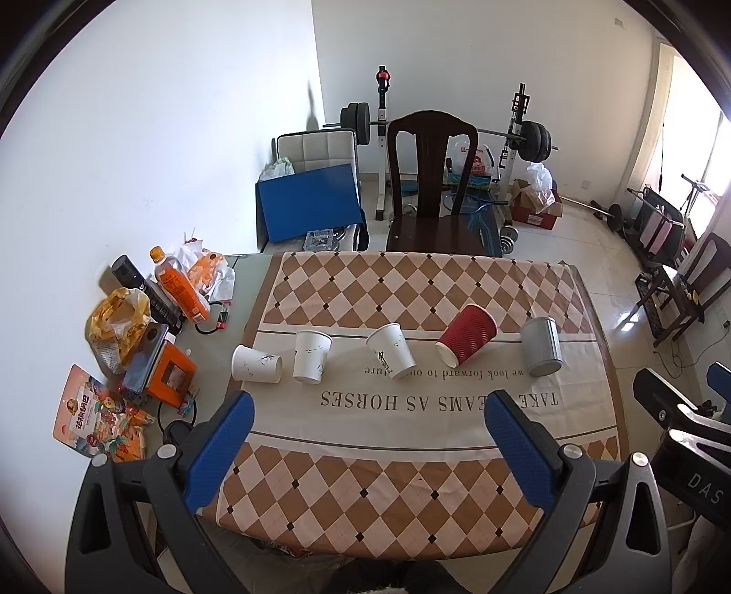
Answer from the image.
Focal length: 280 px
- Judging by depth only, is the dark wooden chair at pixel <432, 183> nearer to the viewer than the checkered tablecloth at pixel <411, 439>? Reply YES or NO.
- NO.
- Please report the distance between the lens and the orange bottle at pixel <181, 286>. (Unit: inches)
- 21.0 in.
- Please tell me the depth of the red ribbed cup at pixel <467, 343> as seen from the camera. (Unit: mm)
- 504 mm.
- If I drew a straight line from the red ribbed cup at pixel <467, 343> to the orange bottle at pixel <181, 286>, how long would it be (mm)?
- 621 mm.
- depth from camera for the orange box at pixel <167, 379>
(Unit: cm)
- 46.7 cm.
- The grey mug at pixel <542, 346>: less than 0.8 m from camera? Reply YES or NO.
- YES.
